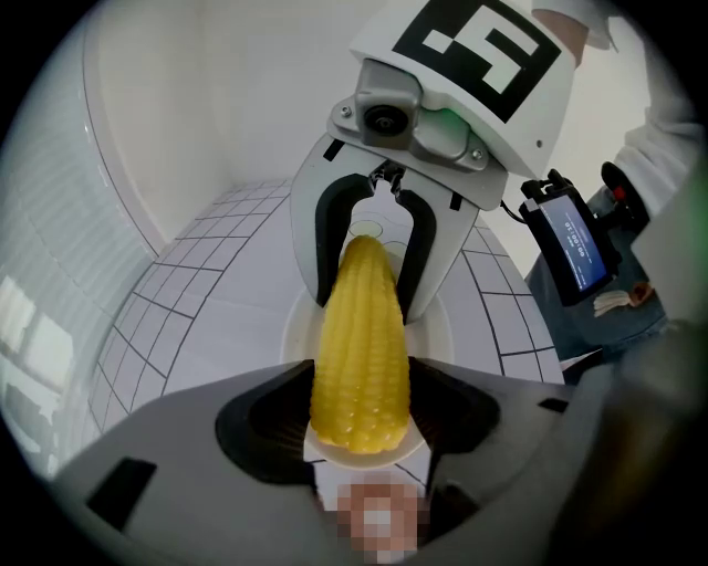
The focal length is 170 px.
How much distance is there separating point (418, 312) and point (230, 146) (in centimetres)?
56.6

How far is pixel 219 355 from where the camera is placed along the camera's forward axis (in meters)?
0.12

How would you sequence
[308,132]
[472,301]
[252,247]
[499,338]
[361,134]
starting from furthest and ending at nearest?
[308,132]
[252,247]
[472,301]
[499,338]
[361,134]

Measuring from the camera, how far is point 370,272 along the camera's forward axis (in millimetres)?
123

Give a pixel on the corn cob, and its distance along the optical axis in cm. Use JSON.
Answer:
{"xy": [356, 344], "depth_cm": 7.9}

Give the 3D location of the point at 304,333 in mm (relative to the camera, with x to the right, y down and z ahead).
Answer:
(-39, 41, 122)

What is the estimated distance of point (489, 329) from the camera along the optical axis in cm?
12.7

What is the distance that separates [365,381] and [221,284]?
0.19 metres

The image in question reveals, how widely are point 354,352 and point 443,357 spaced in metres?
0.07

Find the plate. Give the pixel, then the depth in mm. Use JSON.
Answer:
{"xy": [289, 333], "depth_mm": 119}

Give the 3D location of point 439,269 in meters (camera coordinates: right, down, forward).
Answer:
(0.050, -0.007, 0.093)

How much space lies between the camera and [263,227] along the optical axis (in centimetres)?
23.5

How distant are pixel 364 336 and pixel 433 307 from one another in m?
0.07

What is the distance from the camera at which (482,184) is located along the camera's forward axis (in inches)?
2.76

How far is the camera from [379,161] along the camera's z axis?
7.7cm

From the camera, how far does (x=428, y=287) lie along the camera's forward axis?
0.10 meters

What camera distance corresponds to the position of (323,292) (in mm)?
114

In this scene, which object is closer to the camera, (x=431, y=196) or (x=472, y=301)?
(x=431, y=196)

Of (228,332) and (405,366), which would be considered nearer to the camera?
(405,366)
